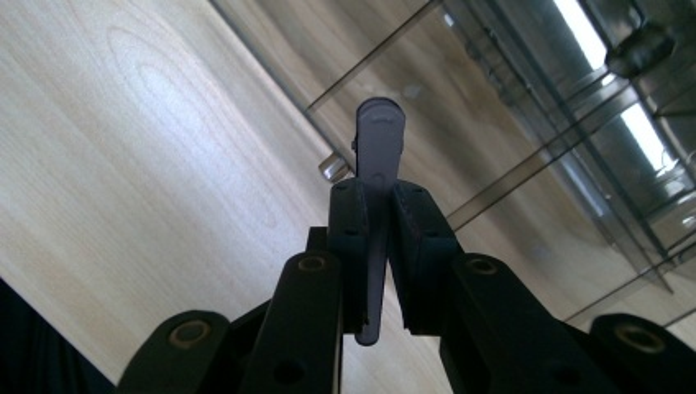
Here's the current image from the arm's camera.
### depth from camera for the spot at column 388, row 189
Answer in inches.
4 in.

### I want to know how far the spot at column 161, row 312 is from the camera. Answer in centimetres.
20 cm.

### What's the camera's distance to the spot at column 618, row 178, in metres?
0.19 m.

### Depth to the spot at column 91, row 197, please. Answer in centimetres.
18 cm.

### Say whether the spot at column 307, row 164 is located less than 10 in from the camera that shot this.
Yes.

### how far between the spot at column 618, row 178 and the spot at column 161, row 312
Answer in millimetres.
255 mm.

